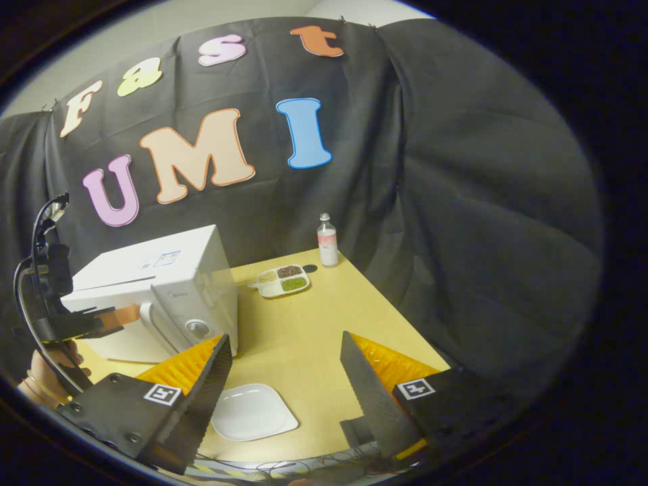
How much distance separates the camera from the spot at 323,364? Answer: ~13.9 inches
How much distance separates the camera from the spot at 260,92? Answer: ~21.8 inches
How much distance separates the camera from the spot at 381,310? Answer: ~18.9 inches
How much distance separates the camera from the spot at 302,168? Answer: ~28.0 inches
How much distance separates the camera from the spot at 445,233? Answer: ~27.9 inches
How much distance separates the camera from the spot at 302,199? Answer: ~30.0 inches
